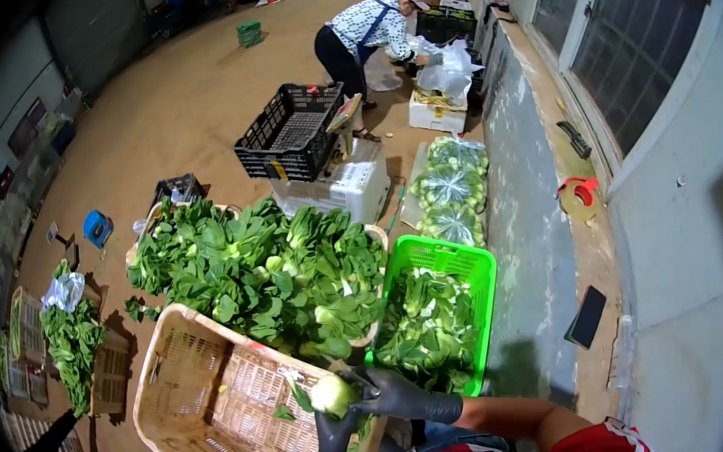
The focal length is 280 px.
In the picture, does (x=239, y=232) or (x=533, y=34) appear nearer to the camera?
(x=239, y=232)

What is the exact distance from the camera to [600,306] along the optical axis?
0.515 m

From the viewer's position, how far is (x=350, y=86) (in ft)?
5.820

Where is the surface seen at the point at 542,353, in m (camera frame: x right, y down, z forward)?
(0.539, 0.380, 0.639)

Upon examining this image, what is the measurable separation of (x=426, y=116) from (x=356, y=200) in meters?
1.074

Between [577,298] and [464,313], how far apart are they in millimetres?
685

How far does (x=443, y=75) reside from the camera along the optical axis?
1.641 metres

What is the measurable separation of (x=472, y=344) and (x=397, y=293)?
426 mm

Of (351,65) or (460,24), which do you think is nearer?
(351,65)

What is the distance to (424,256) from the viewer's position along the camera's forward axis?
1.344 metres

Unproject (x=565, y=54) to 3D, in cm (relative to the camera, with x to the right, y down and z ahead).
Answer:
(109.8, -97.1, 100.6)

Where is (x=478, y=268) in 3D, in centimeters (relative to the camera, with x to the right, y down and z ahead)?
(55.6, 19.9, 123.5)

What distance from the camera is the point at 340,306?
3.005ft

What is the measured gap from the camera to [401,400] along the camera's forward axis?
0.338 meters

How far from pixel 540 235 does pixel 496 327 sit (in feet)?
1.624

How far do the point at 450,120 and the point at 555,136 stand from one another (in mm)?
1218

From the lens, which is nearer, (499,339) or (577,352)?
(577,352)

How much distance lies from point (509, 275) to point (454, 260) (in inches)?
11.51

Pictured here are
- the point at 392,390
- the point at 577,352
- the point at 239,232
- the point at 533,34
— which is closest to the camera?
the point at 392,390

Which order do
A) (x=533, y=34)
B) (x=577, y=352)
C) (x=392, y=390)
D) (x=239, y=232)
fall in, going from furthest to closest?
1. (x=533, y=34)
2. (x=239, y=232)
3. (x=577, y=352)
4. (x=392, y=390)

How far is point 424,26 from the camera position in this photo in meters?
2.882

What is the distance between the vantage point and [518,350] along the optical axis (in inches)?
32.21

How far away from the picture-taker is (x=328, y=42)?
1685 mm
